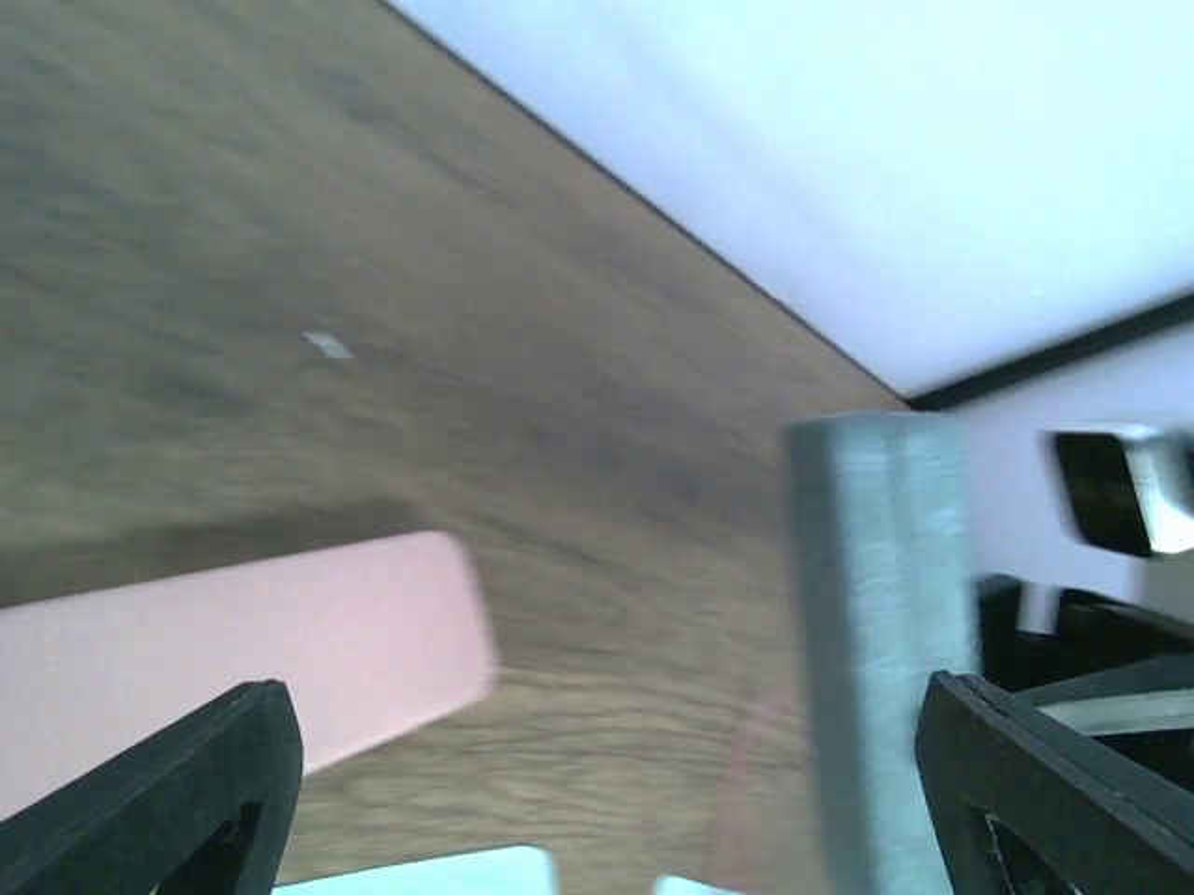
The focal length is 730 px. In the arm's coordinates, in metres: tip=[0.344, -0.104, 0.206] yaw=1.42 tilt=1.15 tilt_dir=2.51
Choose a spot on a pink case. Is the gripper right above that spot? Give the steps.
Pink case: pixel (370, 629)
Going straight down, the gripper lands at: (138, 797)
Offset right in the picture ≈ 0.050 m
Offset up in the picture ≈ 0.054 m
Picture right, in the arm's axes = (cos(yaw), sin(yaw)) = (cos(1.42), sin(1.42)) = (0.150, 0.989)
Picture up, in the arm's axes = (-sin(yaw), cos(yaw)) = (-0.989, 0.150)
Move = offset right · picture right + offset up · picture up = 0.050 · (0.150, 0.989) + 0.054 · (-0.989, 0.150) = (-0.046, 0.058) m
New position = tip + move = (0.344, -0.104) + (-0.046, 0.058) = (0.298, -0.046) m
Distance to move = √((-0.046)² + 0.058²) = 0.074 m
Lined up (within 0.02 m)? 0.074 ≥ 0.02, so no
